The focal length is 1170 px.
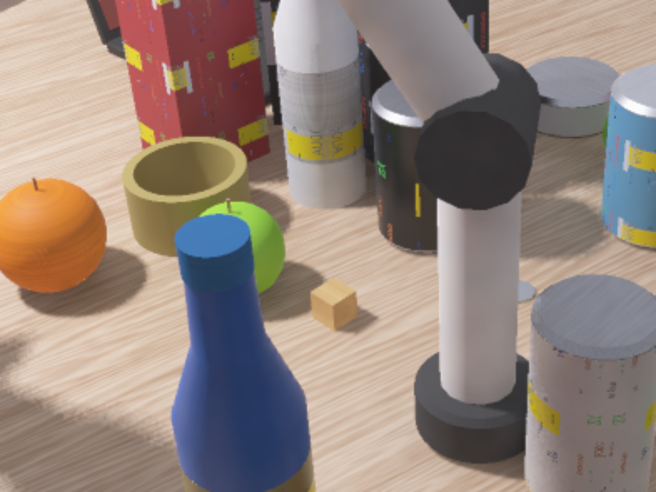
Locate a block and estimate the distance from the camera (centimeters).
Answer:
(334, 304), 75.8 centimeters

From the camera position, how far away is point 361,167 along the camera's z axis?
0.888m

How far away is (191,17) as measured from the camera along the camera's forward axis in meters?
0.856

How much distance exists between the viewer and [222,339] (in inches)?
18.54

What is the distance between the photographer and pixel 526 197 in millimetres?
883

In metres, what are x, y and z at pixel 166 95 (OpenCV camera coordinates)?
(-0.124, -0.115, 0.891)

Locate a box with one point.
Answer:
(194, 35)

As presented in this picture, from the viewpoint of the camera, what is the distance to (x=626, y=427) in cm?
58.1

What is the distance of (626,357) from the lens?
55.4cm

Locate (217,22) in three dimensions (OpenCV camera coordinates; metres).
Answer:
(-0.083, -0.167, 0.873)

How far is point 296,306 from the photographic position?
794 mm

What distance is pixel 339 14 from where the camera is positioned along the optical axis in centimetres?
81.1
